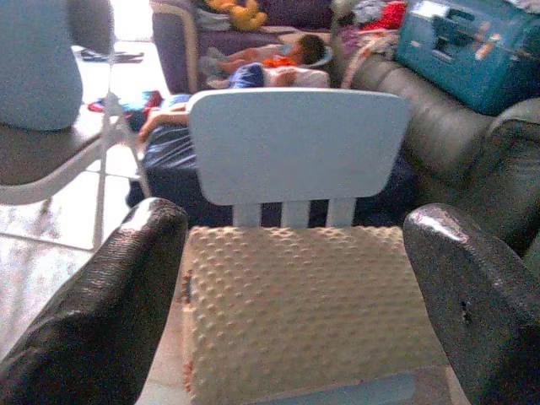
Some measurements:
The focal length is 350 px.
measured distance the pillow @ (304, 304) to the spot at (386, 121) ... 32.7 cm.
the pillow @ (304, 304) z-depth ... 49.2 cm.
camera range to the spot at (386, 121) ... 57.6 cm.
